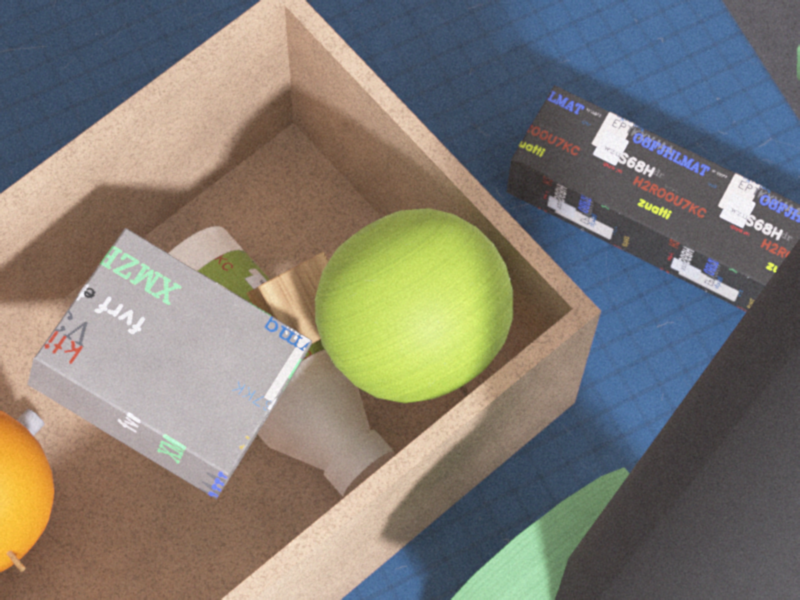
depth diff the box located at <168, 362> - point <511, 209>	-15 cm
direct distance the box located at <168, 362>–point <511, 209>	22 cm
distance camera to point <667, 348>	99 cm
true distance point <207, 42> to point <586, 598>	30 cm
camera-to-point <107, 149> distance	91 cm
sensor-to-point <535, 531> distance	81 cm
